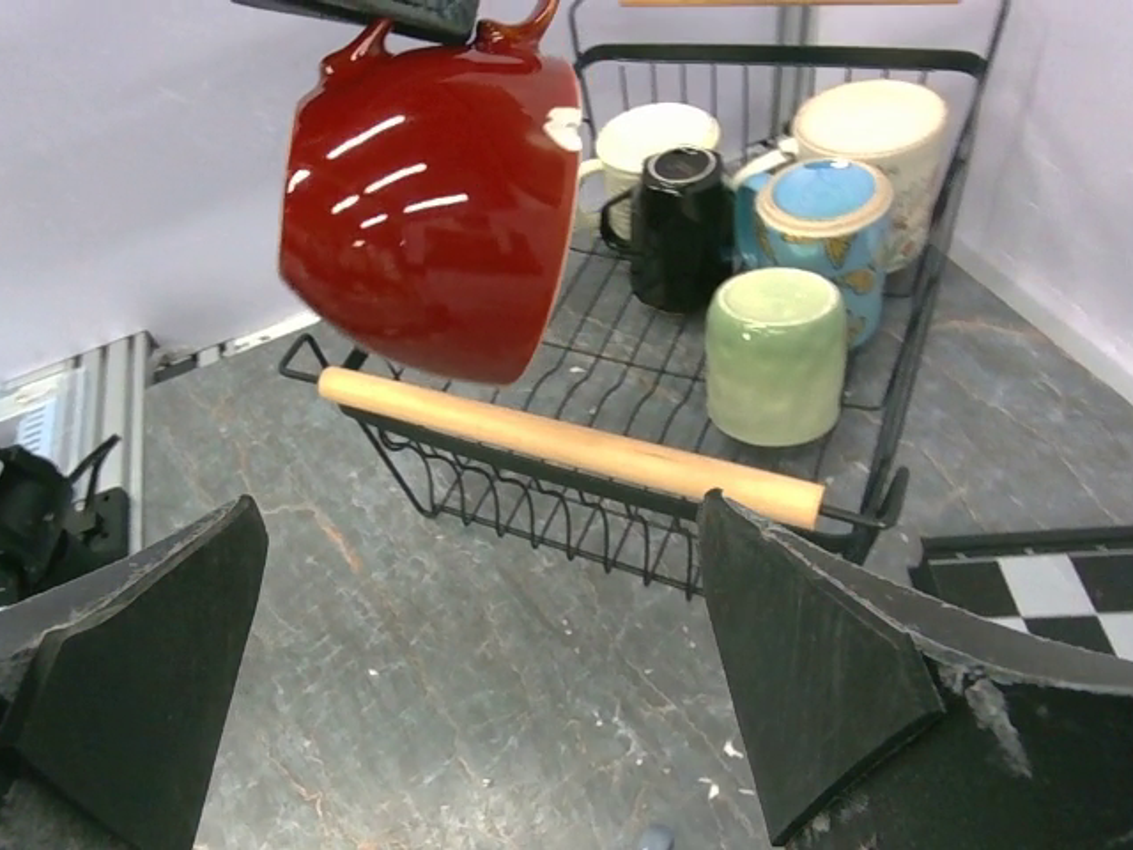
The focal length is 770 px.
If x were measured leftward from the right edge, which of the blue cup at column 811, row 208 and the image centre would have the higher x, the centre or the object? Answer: the centre
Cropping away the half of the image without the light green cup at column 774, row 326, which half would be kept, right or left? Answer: right
